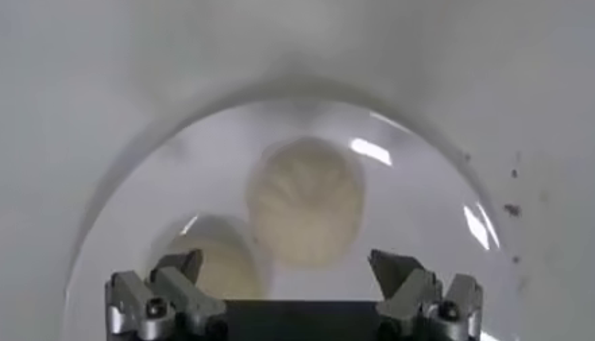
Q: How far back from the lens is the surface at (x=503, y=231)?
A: approximately 0.365 m
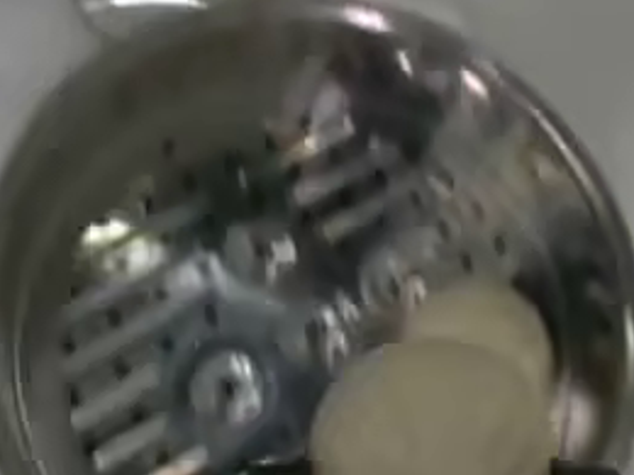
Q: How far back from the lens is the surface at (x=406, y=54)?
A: approximately 0.408 m
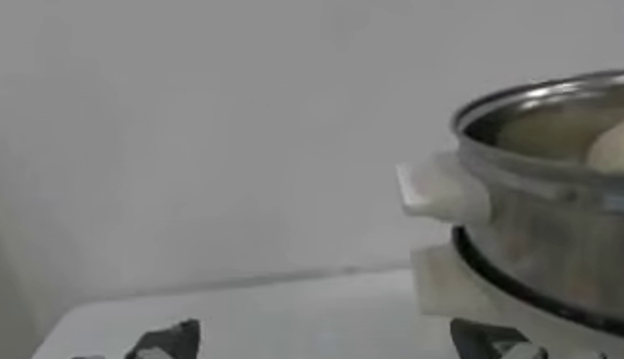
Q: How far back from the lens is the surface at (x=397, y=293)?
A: approximately 0.650 m
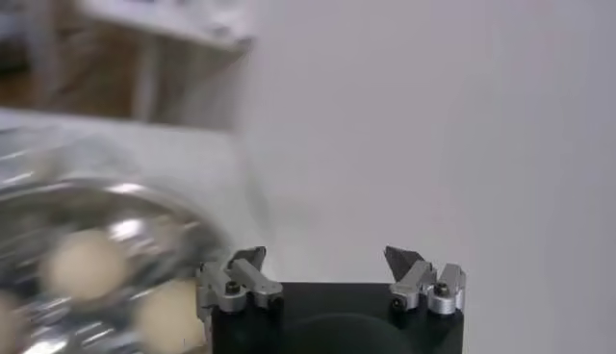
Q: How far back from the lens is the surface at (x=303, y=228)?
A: approximately 0.574 m
